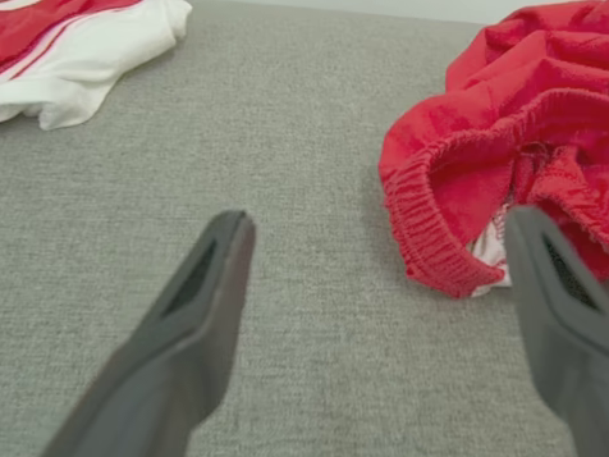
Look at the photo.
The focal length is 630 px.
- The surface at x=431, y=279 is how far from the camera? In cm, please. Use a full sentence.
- Along the camera's viewing axis, the surface at x=431, y=279 is 20.7 cm out.
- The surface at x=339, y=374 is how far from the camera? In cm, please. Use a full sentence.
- Along the camera's viewing axis, the surface at x=339, y=374 is 19.1 cm out.
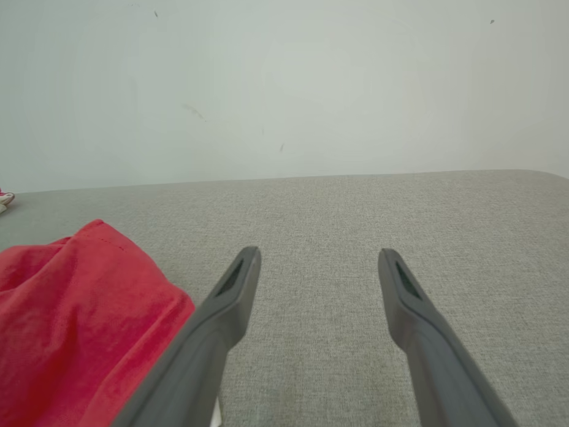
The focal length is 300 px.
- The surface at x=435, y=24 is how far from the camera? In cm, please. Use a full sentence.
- Along the camera's viewing axis, the surface at x=435, y=24 is 45.1 cm out.
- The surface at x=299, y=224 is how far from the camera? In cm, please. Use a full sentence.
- Along the camera's viewing axis, the surface at x=299, y=224 is 29.8 cm out.
